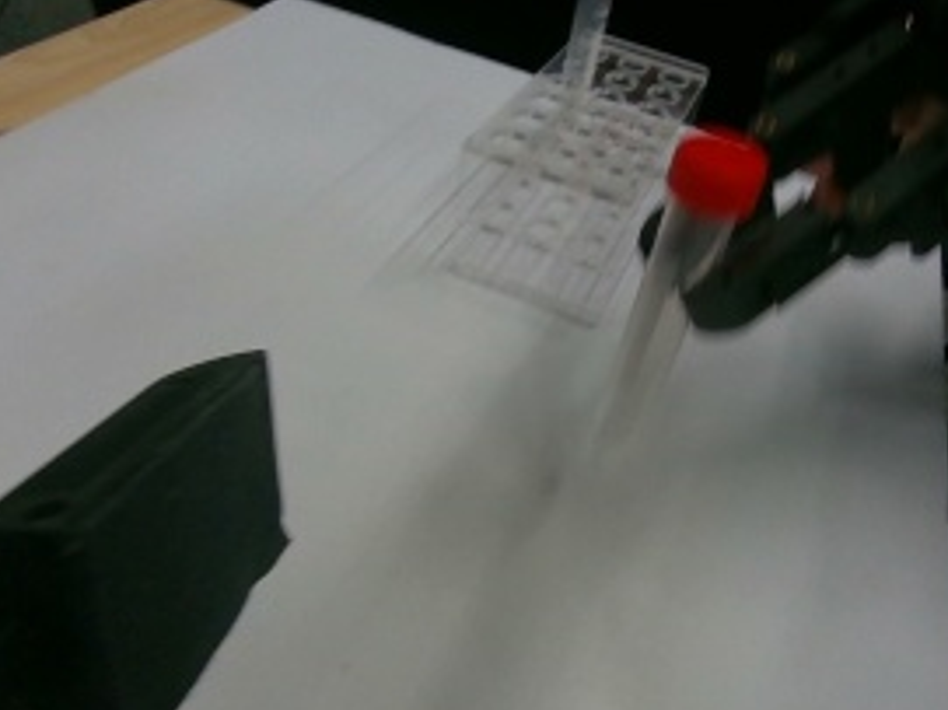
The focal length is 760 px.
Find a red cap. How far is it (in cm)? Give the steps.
Location: (718, 166)
Endpoints: (673, 159), (759, 187)
Span in pixels = sqrt((759 - 673)^2 + (187 - 159)^2) = 90 px
True span: about 2.1 cm
Distance from the camera = focal length * true span / span in pixels = 760 * 2.1 / 90 = 17.7 cm
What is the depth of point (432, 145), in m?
0.460
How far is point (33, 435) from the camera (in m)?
0.274
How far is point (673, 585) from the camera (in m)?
0.275
